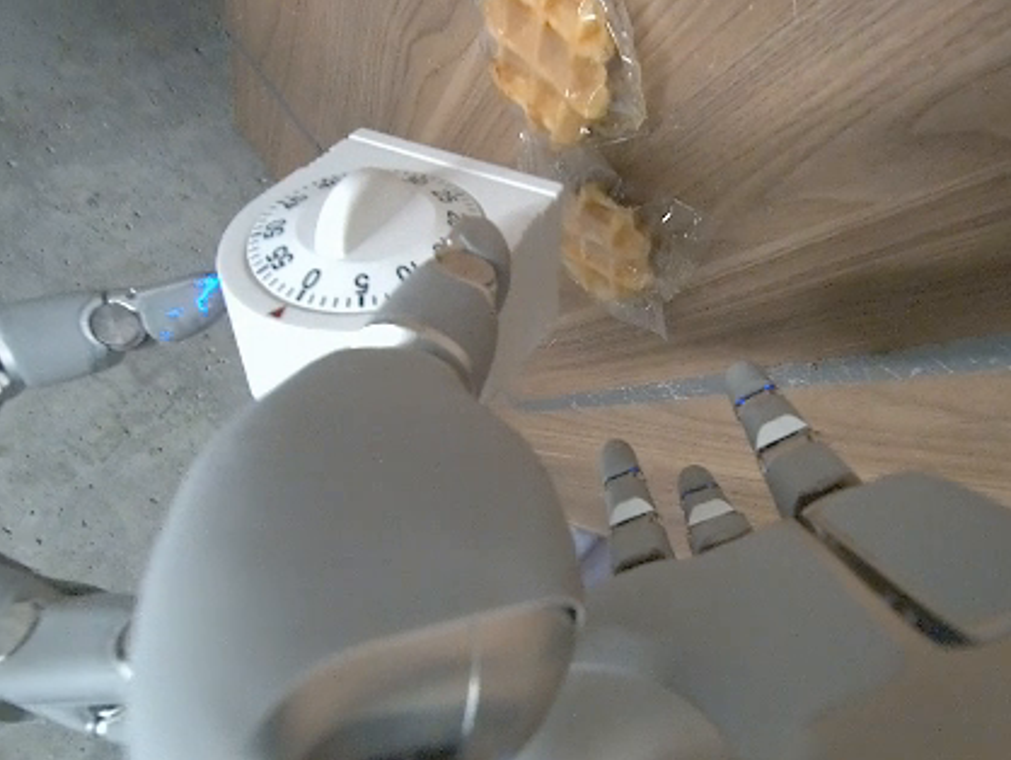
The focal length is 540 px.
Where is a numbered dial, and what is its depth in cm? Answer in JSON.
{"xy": [349, 231], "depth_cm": 13.0}
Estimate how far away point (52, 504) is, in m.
0.759
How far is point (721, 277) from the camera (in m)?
0.333
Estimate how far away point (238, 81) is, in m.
0.648
